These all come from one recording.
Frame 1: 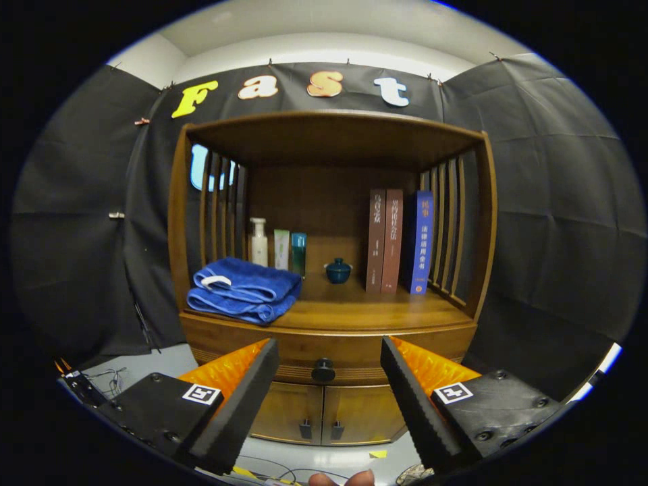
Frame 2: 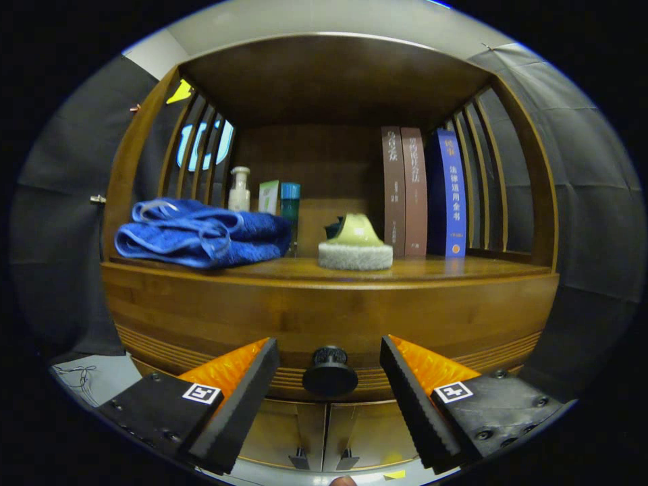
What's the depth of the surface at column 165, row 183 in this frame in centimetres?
~26.8 centimeters
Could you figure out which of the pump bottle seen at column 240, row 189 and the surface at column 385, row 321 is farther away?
the pump bottle seen at column 240, row 189
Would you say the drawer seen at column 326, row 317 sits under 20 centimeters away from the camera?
yes
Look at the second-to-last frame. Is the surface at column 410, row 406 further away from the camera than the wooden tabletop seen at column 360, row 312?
no
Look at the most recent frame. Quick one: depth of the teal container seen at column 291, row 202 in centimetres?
~41.1 centimeters
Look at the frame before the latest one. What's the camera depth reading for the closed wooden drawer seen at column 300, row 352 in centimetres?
~31.1 centimeters
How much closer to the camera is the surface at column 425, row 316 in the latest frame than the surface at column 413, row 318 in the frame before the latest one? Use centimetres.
19.8 centimeters
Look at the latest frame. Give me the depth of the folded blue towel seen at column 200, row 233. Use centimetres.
~15.6 centimeters
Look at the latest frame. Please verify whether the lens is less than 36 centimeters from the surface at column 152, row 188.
no
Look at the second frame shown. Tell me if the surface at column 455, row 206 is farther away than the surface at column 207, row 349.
yes
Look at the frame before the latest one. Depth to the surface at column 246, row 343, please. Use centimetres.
~31.4 centimeters
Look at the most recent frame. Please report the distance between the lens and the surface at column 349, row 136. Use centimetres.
~51.0 centimeters
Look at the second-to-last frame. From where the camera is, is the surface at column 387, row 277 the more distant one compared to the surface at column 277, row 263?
no
